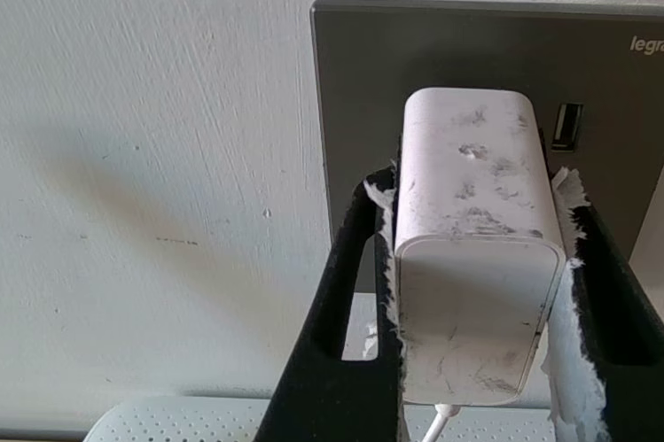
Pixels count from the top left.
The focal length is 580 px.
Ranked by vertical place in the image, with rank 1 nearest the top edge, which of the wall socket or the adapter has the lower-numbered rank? The wall socket
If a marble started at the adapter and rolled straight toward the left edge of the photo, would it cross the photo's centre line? Yes
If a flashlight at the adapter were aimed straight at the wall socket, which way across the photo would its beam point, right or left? Right
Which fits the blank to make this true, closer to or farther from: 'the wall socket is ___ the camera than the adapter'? Farther from
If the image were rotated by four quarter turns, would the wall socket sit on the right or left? Right
